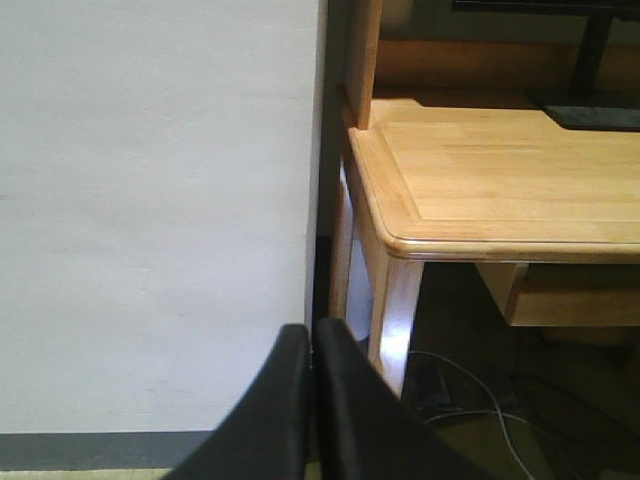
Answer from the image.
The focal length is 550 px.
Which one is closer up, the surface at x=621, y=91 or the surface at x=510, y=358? I'd say the surface at x=621, y=91.
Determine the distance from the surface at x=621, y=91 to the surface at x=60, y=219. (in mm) About 972 millimeters, straight-line.
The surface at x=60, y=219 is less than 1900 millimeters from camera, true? yes
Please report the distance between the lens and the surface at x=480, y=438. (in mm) Roughly 1265 millimeters.
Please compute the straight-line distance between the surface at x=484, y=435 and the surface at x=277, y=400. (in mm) Around 1309 millimeters, point to point.
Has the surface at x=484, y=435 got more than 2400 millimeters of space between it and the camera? no
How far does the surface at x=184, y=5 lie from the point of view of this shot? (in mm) Its depth is about 680 millimeters.
